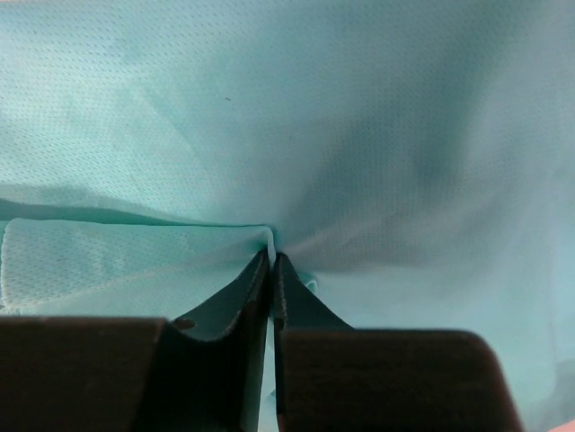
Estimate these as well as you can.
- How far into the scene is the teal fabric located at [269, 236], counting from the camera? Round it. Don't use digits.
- Fourteen centimetres.
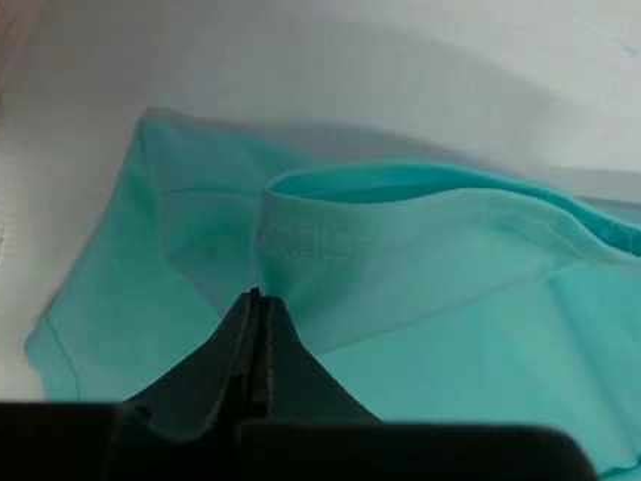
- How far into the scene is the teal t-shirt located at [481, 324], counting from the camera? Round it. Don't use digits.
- Thirty-three centimetres.
